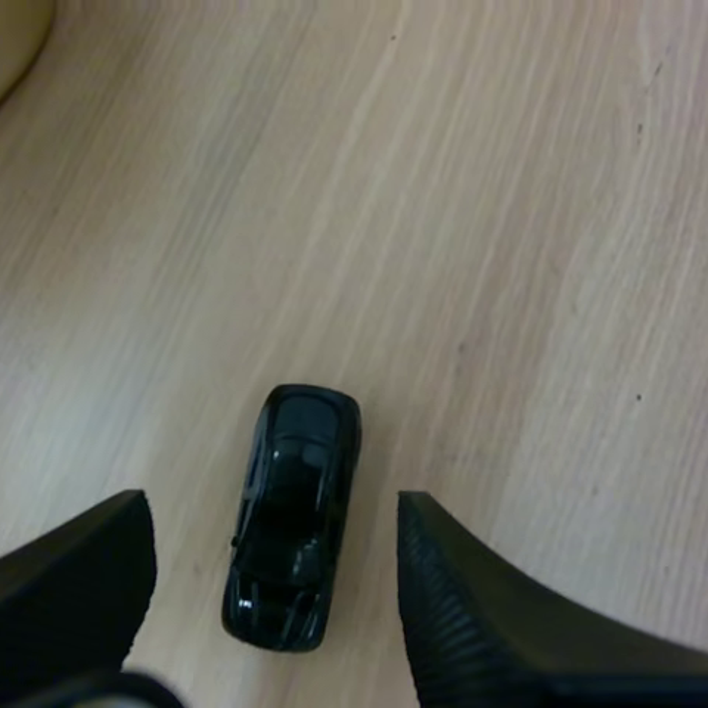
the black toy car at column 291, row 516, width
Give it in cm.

2.7 centimeters

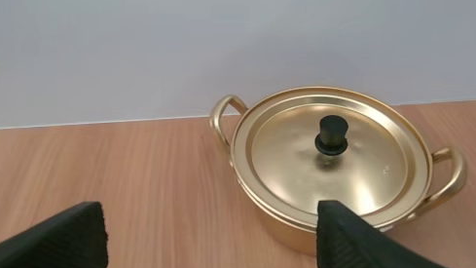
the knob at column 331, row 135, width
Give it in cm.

2.3 centimeters

